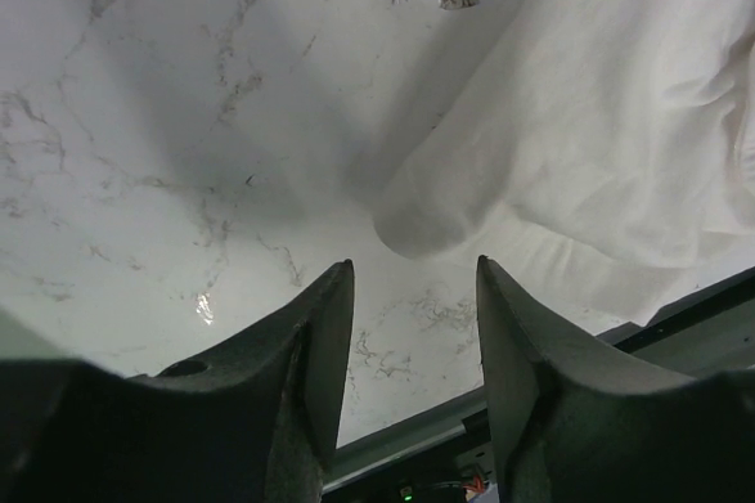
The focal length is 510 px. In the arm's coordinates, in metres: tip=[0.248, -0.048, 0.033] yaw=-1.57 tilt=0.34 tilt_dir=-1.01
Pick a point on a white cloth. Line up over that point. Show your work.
White cloth: at (636, 128)
Spot straight below the gripper: (398, 233)
Error right in the picture ~ 0.063 m
Error up in the picture ~ 0.038 m
Picture right, in the arm's axes = (cos(yaw), sin(yaw)) = (cos(-1.57), sin(-1.57)) = (0.001, -1.000)
Picture up, in the arm's axes = (-sin(yaw), cos(yaw)) = (1.000, 0.001)
Move = error right * picture right + error up * picture up = 0.063 * (0.001, -1.000) + 0.038 * (1.000, 0.001) = (0.038, -0.063) m
New position = tip + move = (0.248, -0.048) + (0.038, -0.063) = (0.286, -0.111) m
Length of the move = sqrt(0.038**2 + (-0.063)**2) = 0.074 m
Lined up to begin with (within 0.02 m)? 0.074 >= 0.02, so no
